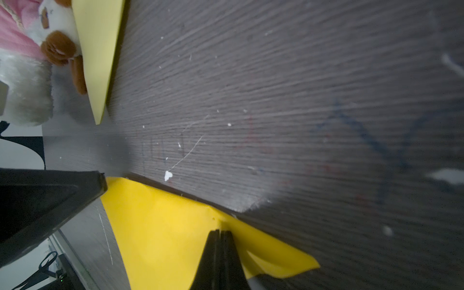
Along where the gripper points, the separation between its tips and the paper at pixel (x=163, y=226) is 2.5 cm.
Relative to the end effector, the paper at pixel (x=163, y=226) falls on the left.
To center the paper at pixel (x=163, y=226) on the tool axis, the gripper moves 4.8 cm left and 2.2 cm down.
